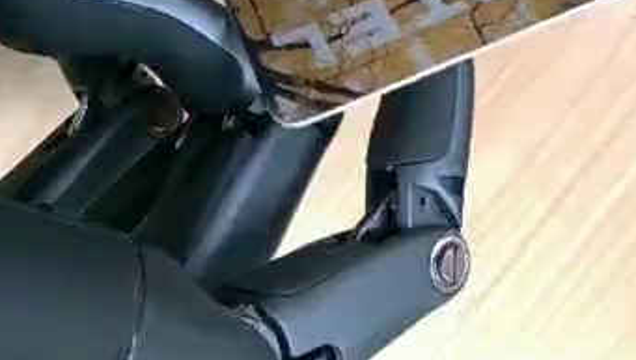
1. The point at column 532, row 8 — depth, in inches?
4.6 in
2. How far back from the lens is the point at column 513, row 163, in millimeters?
243 mm
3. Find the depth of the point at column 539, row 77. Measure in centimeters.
23.2 cm
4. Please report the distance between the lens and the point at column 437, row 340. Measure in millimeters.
266 mm
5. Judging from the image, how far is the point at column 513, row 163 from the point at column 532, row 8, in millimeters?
130 mm
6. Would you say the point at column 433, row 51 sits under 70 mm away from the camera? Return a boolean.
false
